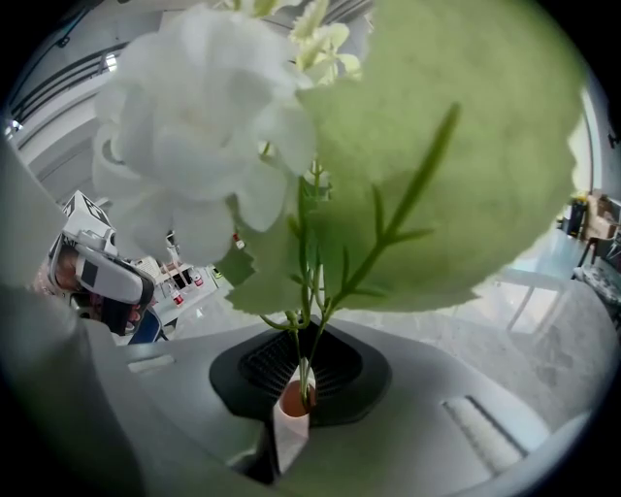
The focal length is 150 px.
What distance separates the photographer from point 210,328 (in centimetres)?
32.1

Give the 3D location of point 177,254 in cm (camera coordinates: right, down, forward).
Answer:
(-122.1, 9.6, 110.3)

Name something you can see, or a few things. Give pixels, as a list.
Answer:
- blooms (199, 137)
- narrow white vase (288, 428)

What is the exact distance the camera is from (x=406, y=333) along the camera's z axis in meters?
0.203

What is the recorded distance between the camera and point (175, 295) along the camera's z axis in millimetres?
1064

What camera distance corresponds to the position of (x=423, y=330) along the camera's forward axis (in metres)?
0.193

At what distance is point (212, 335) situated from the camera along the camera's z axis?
296 mm

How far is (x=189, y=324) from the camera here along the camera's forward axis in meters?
0.345

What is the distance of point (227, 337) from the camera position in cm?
28.3

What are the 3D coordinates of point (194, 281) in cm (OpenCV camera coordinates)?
(-120.5, 39.7, 131.0)

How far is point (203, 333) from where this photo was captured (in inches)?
12.07
